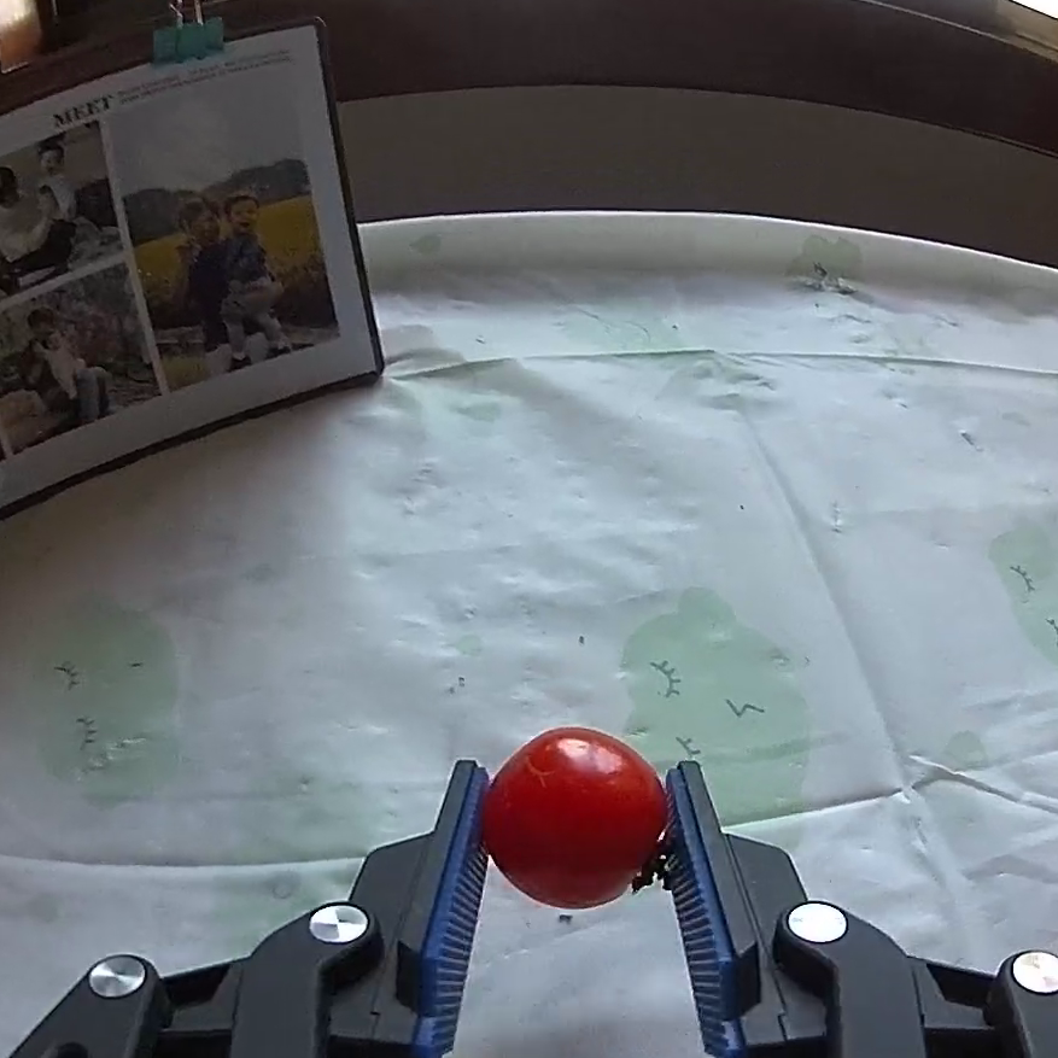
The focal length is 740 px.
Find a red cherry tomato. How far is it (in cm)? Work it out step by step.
Pixel: (576, 808)
Endpoints: (519, 888), (625, 745)
Size in pixels = sqrt((625 - 519)^2 + (888 - 745)^2) = 178 px
Actual size: about 2.8 cm
Distance from the camera = focal length * actual size / size in pixels = 740 * 2.8 / 178 = 11.6 cm
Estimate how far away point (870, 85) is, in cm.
52.1
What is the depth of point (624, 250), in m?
0.328
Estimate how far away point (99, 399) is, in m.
0.219
